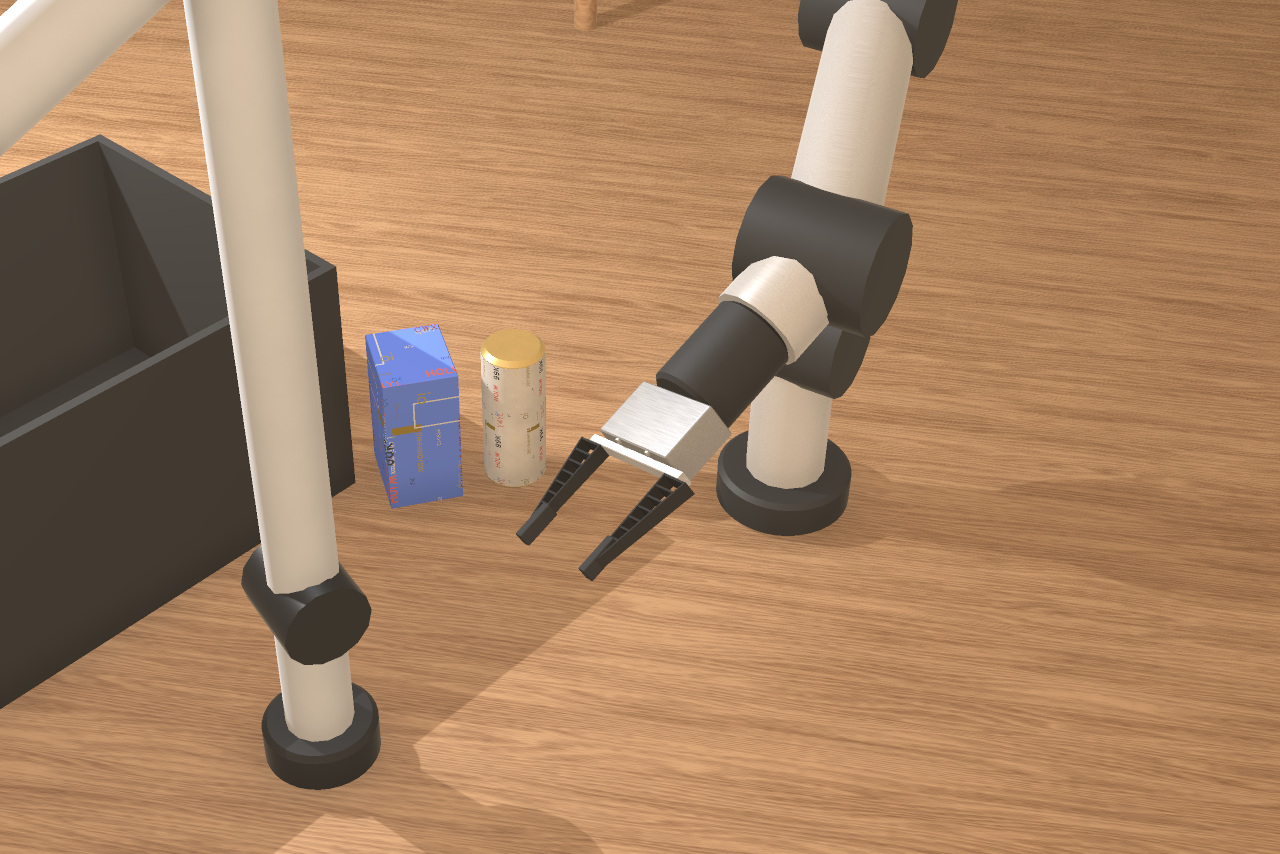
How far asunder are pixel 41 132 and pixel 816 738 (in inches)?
45.89

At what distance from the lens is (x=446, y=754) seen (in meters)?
1.312

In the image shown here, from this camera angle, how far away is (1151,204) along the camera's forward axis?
76.51 inches

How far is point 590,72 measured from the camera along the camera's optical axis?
2.141m

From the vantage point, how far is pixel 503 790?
128.8 centimetres

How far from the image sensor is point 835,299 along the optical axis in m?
1.174

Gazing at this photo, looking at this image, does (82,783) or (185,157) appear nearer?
(82,783)

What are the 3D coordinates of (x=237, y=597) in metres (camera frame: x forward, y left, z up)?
(1.433, 0.318, -0.135)

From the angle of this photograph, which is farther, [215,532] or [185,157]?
[185,157]

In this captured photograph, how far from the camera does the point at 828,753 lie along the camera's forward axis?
1324mm

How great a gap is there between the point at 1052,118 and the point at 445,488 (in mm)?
942

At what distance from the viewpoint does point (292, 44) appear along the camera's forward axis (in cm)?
217.4

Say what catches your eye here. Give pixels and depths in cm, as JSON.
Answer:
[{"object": "box", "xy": [415, 415], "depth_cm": 146.8}]

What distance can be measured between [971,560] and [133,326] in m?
0.784

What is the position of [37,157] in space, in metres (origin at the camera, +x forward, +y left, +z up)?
(1.951, 0.648, 0.290)

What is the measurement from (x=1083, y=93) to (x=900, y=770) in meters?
1.096

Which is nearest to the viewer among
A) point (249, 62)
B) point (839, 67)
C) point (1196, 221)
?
point (249, 62)

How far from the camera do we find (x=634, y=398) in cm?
119.4
